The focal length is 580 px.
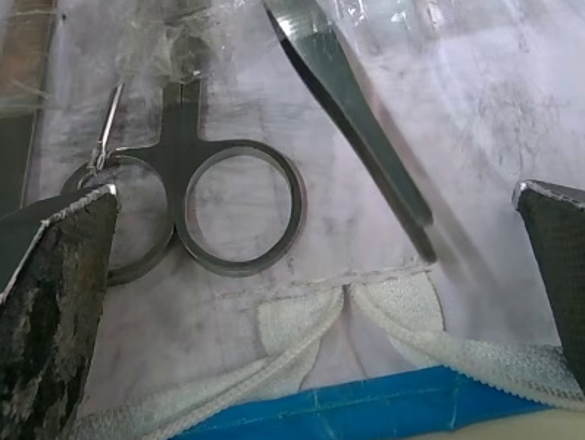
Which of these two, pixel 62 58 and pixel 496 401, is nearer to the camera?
pixel 496 401

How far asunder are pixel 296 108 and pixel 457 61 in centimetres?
3.5

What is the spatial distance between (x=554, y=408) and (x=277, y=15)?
3.63 inches

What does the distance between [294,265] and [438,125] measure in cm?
4.0

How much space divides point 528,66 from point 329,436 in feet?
0.27

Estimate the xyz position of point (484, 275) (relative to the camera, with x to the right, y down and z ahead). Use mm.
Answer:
(31, 9, 97)

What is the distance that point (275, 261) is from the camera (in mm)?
99

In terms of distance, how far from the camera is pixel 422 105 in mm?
114

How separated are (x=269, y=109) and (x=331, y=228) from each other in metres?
0.03

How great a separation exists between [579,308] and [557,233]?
12 millimetres

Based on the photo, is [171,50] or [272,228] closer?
[272,228]

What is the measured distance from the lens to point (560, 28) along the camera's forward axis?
123 millimetres

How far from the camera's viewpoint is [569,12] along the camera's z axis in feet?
0.41

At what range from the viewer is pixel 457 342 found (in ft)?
0.30

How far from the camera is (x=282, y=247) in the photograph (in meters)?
0.10

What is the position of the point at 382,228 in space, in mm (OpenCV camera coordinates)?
(16, 1, 102)

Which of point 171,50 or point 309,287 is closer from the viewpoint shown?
point 309,287

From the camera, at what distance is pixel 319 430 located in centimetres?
8.6

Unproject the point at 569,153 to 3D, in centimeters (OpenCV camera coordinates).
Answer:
(5.1, -1.2, 10.8)

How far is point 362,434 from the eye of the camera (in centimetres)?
8.6

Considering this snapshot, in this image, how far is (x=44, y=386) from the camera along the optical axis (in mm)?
69
